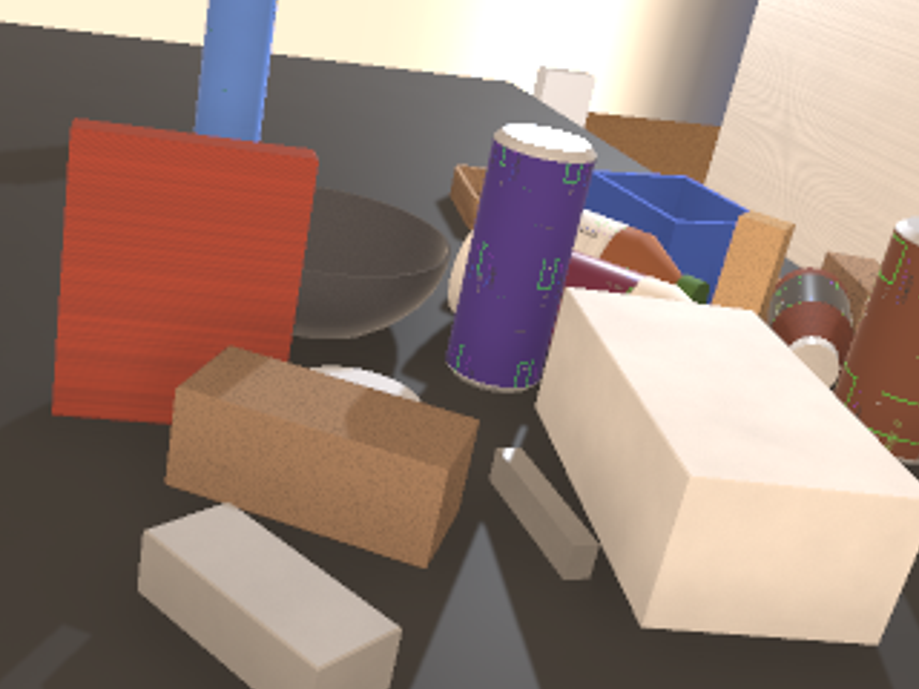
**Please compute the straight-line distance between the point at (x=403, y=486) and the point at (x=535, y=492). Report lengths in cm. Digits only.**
8

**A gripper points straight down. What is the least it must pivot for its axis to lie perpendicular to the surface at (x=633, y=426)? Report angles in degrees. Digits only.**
89

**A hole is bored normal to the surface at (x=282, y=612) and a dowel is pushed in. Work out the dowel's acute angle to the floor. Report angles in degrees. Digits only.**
90

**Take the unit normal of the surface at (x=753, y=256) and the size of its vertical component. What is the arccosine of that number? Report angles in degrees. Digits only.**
90

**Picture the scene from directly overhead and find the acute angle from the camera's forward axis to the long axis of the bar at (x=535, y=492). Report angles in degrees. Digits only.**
27

